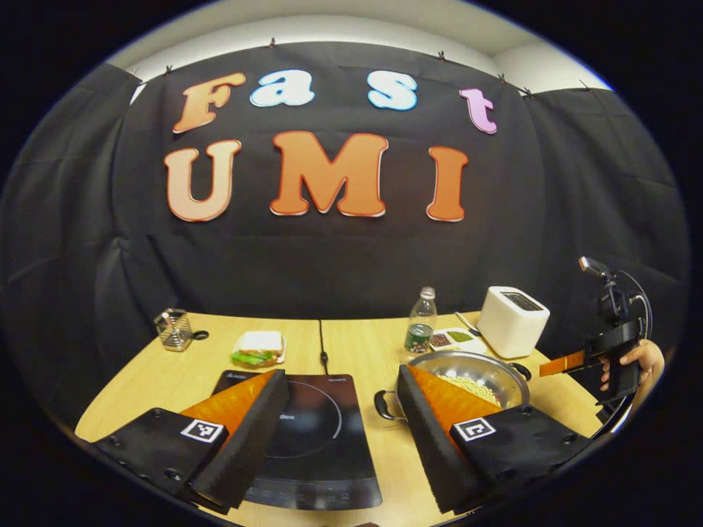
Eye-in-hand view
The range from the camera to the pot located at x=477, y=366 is 41.5 centimeters.
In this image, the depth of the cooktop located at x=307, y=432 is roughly 26.7 centimeters.
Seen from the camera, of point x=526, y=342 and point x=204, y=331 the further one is point x=204, y=331.
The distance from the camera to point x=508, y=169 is 65.8 centimeters.
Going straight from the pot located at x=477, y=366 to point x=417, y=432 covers 43.8 centimeters.
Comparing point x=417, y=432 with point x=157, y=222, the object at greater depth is point x=157, y=222.
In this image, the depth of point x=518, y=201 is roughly 69.1 centimeters.
